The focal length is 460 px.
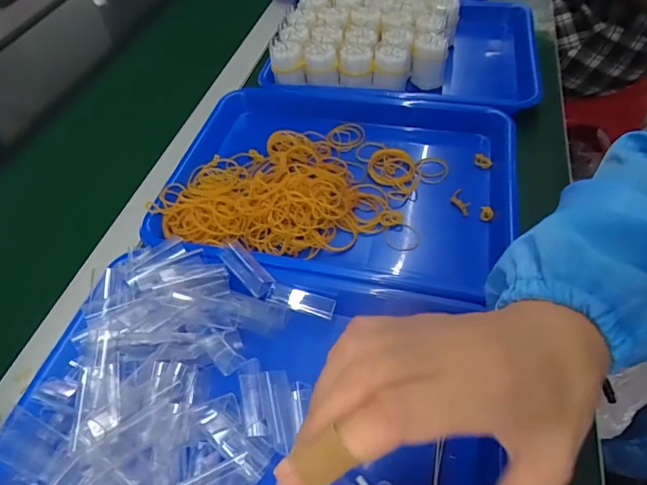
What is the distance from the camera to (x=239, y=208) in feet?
1.37

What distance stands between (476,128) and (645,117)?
884 mm

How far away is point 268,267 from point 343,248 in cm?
7.5

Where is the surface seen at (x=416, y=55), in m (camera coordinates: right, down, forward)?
(0.107, -0.214, 0.524)

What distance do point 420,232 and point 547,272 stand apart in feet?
0.61

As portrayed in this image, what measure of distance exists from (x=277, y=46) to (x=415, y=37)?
0.527 ft

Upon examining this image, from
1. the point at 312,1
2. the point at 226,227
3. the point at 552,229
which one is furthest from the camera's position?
the point at 312,1

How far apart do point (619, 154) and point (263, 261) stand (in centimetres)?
27.7

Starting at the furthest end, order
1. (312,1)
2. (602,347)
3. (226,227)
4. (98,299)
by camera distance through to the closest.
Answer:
(312,1) → (226,227) → (98,299) → (602,347)

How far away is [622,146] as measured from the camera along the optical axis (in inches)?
12.91

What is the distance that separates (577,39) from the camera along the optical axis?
0.89 m

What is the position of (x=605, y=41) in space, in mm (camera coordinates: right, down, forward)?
(541, -384, 874)

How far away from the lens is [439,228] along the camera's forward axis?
420 mm

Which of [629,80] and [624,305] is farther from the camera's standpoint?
[629,80]

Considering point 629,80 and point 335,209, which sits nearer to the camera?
point 335,209

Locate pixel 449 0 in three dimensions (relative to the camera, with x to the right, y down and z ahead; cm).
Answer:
(15.8, -30.4, 57.3)

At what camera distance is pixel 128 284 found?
1.180 ft

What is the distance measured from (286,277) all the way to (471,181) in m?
0.22

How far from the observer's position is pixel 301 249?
1.339 feet

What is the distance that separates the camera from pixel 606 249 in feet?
0.76

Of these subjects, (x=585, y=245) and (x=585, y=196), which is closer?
(x=585, y=245)

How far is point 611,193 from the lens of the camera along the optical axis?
0.931ft

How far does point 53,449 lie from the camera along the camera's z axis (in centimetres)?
29.8
